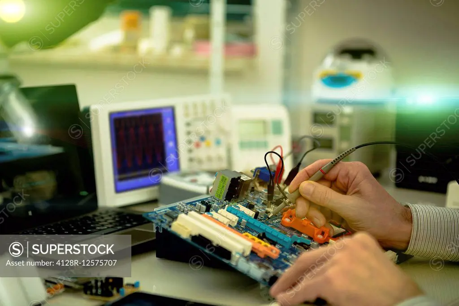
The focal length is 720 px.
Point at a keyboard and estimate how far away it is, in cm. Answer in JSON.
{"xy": [90, 224], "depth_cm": 91.4}
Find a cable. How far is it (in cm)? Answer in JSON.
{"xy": [299, 165], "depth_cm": 92.7}
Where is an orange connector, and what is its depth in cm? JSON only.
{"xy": [254, 241], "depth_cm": 76.9}
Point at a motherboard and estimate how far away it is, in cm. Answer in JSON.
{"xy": [244, 226], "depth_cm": 80.9}
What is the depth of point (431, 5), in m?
1.291
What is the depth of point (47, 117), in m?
0.958
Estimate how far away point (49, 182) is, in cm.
95.5
